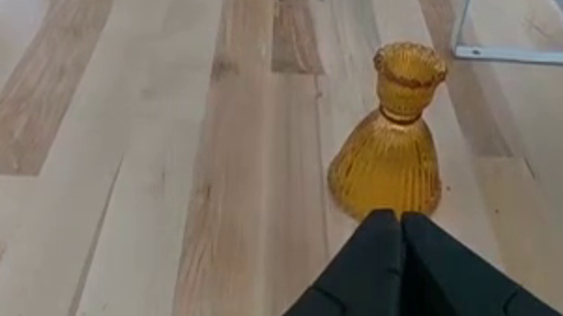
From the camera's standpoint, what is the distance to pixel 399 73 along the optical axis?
0.294m

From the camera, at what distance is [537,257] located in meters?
0.328

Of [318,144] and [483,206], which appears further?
[318,144]

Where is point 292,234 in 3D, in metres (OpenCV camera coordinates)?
(0.007, 0.041, 0.333)

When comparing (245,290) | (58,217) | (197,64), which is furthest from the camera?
(197,64)

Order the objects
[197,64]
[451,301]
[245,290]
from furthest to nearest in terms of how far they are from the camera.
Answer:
1. [197,64]
2. [245,290]
3. [451,301]

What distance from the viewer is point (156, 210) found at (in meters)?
0.341

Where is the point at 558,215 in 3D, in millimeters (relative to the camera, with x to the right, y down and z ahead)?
(165, 35, 351)

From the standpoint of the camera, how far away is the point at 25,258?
1.032 feet

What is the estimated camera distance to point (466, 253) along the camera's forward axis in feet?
0.272

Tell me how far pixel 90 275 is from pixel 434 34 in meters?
0.326

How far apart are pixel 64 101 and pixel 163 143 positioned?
76mm

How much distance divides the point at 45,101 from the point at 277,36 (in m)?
0.174

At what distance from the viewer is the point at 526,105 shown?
42.8 centimetres

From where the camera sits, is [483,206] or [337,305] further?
[483,206]

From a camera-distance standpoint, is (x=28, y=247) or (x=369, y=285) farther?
(x=28, y=247)

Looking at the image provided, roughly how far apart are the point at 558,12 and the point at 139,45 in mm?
368

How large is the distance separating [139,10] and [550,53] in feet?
1.096

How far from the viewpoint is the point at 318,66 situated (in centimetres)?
45.0

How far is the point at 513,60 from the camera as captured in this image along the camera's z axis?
469 millimetres

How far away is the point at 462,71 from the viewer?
45.4cm

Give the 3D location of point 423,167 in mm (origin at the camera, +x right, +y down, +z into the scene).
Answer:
(78, 5, 331)
